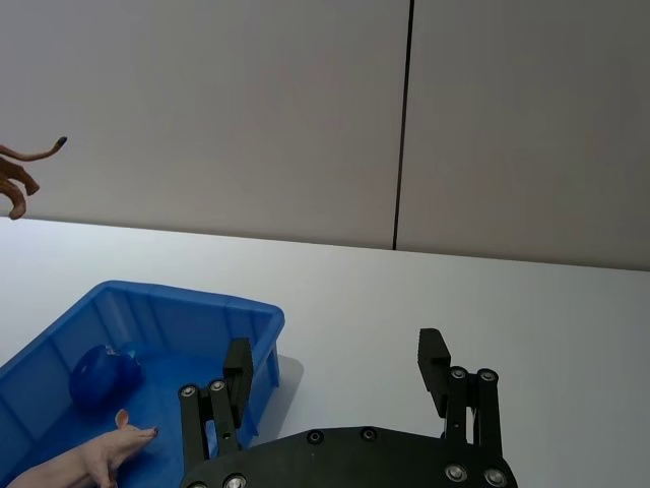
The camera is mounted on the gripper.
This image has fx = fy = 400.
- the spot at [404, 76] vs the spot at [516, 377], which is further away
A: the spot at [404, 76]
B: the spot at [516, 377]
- A
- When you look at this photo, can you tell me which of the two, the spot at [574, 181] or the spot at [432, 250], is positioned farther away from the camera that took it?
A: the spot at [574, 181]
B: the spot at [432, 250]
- B
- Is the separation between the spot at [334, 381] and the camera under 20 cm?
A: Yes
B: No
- B
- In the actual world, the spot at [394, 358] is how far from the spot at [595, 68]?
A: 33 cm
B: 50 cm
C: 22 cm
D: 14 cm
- A
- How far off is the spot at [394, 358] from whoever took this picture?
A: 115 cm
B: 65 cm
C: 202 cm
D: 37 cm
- D
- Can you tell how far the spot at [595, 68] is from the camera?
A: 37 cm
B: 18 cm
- A
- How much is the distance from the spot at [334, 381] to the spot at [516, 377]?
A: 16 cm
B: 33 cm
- A
